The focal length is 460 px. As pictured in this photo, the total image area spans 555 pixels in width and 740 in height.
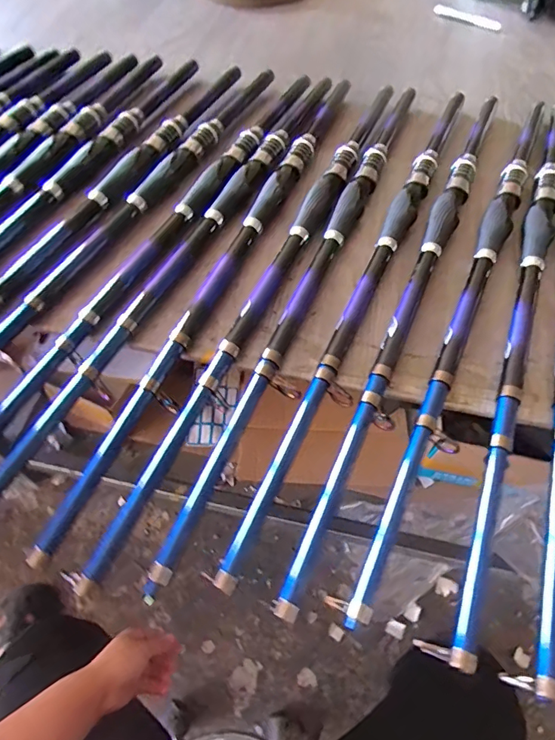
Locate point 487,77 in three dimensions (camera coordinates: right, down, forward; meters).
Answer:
(0.326, -0.455, 0.723)

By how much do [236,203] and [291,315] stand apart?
17.9 cm

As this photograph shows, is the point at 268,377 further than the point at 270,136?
No

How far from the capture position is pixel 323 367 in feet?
1.367

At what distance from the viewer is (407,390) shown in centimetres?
41.8

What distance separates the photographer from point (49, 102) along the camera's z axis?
0.630 meters

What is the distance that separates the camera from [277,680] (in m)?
0.958

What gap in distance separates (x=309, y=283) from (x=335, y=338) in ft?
0.247

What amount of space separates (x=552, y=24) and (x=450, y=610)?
118.9cm

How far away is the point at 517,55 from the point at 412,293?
1.942ft

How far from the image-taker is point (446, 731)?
0.554 m

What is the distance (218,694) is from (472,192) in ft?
3.345

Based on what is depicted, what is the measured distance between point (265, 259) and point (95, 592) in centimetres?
89.0

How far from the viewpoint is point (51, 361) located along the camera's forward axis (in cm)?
41.5

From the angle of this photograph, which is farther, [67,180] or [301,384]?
[67,180]

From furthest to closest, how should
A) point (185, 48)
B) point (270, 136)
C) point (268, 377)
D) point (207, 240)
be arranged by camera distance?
point (185, 48), point (270, 136), point (207, 240), point (268, 377)

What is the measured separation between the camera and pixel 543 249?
1.647 ft

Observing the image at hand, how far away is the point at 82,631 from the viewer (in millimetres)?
631

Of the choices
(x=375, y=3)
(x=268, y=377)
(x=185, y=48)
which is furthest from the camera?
(x=375, y=3)

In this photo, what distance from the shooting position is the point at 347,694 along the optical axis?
3.070 ft

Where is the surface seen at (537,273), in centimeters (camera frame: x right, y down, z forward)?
(26.8, -10.0, 48.1)

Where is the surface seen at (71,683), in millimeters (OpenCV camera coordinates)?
(-220, 335, 490)

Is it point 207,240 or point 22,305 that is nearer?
point 22,305
